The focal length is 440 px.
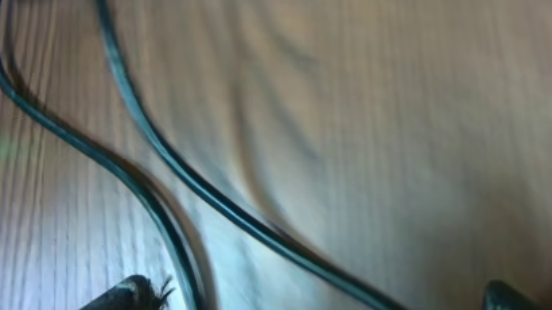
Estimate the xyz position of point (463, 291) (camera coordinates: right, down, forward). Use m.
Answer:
(0.051, 0.037, 0.115)

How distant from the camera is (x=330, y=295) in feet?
0.426

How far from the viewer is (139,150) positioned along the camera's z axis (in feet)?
0.562

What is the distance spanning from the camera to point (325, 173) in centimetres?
13.8

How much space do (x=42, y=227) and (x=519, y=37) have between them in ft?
0.611

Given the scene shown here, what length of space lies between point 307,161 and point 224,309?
54 millimetres

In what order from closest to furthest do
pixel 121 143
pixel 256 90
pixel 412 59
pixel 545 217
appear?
pixel 545 217
pixel 412 59
pixel 256 90
pixel 121 143

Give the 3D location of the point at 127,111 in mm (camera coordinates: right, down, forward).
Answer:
(-58, -17, 178)

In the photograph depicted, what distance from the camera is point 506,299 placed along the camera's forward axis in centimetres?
7.9

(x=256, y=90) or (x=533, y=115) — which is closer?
(x=533, y=115)

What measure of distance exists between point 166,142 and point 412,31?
96 millimetres

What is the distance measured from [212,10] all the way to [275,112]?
5.2 cm

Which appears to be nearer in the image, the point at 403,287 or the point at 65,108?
the point at 403,287

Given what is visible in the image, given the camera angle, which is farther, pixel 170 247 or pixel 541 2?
pixel 170 247

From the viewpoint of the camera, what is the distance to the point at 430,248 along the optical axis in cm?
12.0

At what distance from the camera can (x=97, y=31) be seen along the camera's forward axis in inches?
7.66

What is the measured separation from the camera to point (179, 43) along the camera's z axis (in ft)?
0.571

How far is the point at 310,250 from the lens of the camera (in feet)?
0.444

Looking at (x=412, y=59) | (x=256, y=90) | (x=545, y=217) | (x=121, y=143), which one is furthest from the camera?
(x=121, y=143)

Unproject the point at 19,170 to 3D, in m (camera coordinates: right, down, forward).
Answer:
(-0.107, 0.006, 0.196)

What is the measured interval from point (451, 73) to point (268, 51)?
6.4cm

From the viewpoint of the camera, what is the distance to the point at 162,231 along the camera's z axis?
6.27 inches

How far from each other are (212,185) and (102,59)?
0.079 metres
